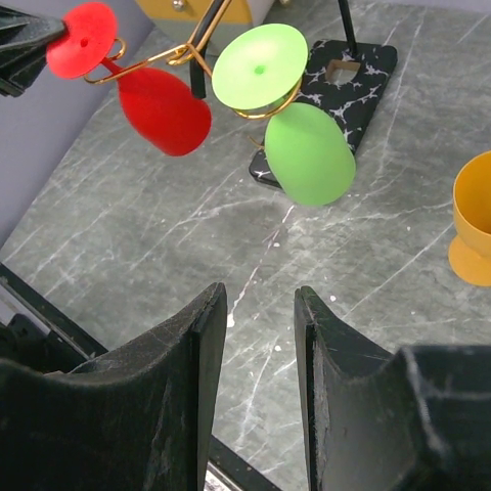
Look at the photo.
Operator: how far in front of the tool tip is the thin red disc seen at (74, 55), along the approach
No need to be exact.
Robot: 0.26 m
Operator: Relative to the gripper, how far over to the left or right is the thin red disc seen at (74, 55)? No need to be exact.
Robot: Left by 0.17 m
